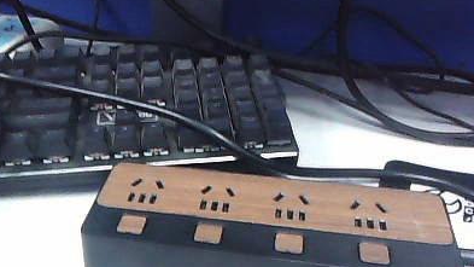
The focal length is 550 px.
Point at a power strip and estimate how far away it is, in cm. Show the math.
Pixel: (317, 244)
Edge pixels: (87, 217), (461, 261)
Apparent size = sqrt((461 - 87)**2 + (261 - 217)**2) = 377 px
Real size ~ 19.7 cm
Distance from the camera = focal length * real size / apparent size = 550 * 19.7 / 377 = 28.7 cm
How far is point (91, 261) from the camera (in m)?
0.303
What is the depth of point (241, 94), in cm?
39.0
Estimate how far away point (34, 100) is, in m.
0.383
